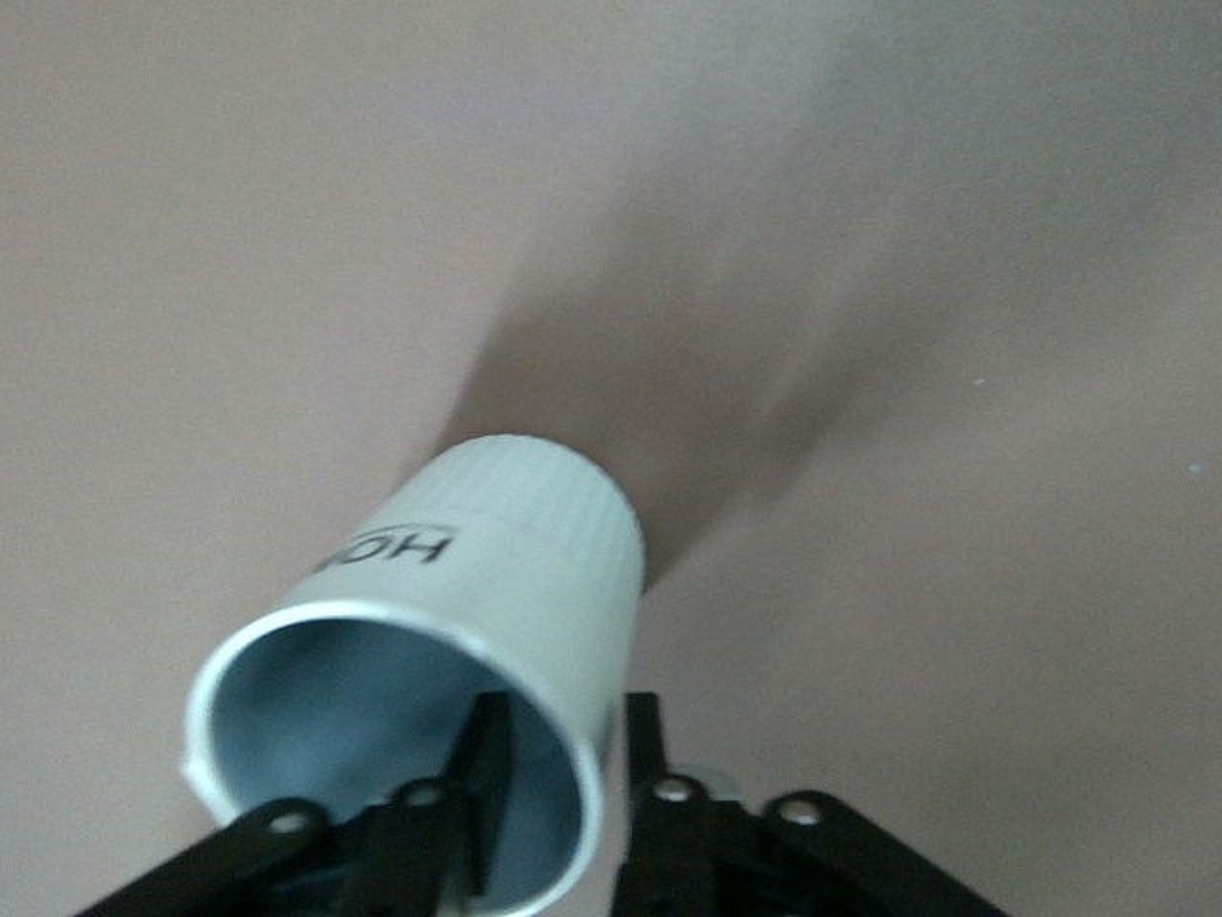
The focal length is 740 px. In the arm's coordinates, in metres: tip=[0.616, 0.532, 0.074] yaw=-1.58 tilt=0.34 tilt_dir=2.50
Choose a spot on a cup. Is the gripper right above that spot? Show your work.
Cup: pixel (497, 554)
Where the gripper would land: (566, 730)
Error right in the picture: about -0.012 m
Error up in the picture: about 0.045 m
Picture right, in the arm's axes = (cos(yaw), sin(yaw)) = (cos(-1.58), sin(-1.58)) = (-0.009, -1.000)
Picture up, in the arm's axes = (-sin(yaw), cos(yaw)) = (1.000, -0.009)
Move = error right * picture right + error up * picture up = -0.012 * (-0.009, -1.000) + 0.045 * (1.000, -0.009) = (0.045, 0.012) m
Target = tip + move = (0.616, 0.532) + (0.045, 0.012) = (0.661, 0.544) m
Distance to move = sqrt(0.045^2 + 0.012^2) = 0.047 m
Lined up (within 0.02 m)? 0.047 >= 0.02, so no
